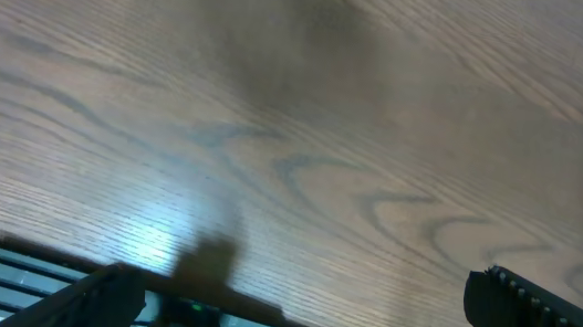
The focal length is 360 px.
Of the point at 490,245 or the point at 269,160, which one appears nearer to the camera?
the point at 269,160

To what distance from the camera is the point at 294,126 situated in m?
0.42

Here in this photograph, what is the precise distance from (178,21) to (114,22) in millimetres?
66

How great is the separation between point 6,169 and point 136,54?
0.568 ft

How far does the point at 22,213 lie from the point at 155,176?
5.17 inches

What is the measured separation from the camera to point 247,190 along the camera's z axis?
41.2cm

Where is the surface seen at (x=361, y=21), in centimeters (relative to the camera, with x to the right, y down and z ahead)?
(8.8, -17.8, 44.3)

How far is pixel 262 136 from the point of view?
41.7 cm

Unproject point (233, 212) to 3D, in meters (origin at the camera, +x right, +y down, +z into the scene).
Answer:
(-0.064, 0.055, 0.409)

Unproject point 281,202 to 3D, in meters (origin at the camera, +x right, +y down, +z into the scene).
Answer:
(-0.011, 0.045, 0.419)

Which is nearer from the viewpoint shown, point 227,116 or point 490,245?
point 227,116

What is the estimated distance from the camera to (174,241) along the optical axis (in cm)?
39.7

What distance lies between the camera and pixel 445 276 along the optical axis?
0.46 m

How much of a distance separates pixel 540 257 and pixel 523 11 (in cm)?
34.9

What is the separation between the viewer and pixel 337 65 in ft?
1.43

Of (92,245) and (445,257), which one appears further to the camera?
(445,257)

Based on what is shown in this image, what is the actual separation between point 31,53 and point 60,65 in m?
0.03

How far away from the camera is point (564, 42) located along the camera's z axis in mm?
503

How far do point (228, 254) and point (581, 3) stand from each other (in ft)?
2.02

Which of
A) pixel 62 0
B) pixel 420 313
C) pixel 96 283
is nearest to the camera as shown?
pixel 96 283

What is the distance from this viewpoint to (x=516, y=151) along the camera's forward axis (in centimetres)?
48.2

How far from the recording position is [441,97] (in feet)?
1.52

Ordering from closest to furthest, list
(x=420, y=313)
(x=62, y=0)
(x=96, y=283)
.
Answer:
(x=96, y=283) → (x=62, y=0) → (x=420, y=313)
